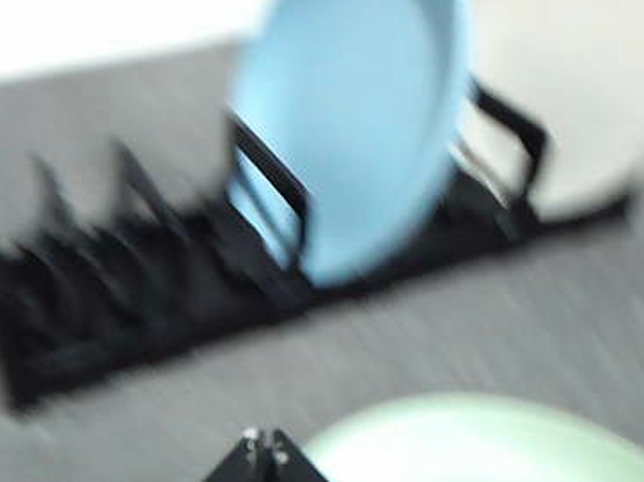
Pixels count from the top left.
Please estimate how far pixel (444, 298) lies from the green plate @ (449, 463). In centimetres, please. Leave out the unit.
13.0
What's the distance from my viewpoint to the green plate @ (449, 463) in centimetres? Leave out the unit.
37.1
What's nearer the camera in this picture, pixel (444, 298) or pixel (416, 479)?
pixel (416, 479)
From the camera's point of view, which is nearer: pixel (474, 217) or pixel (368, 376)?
pixel (368, 376)
